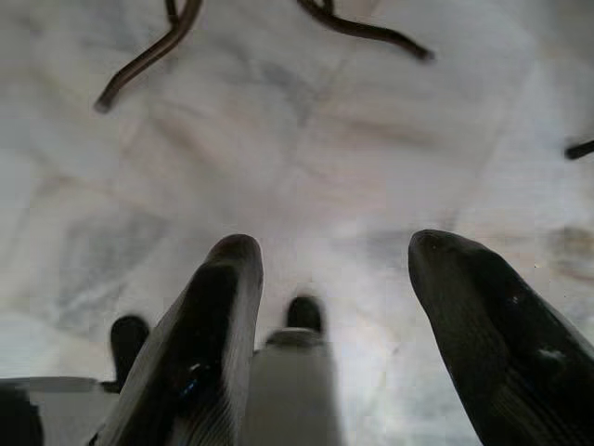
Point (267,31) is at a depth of 0.74 meters.
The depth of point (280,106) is 0.70 meters.
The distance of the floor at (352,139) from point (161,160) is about 0.36 meters.
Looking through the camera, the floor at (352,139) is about 0.69 meters away.
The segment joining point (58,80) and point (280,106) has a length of 0.53 meters.
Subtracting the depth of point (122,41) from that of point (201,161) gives -0.14 meters.
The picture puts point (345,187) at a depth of 0.68 meters.
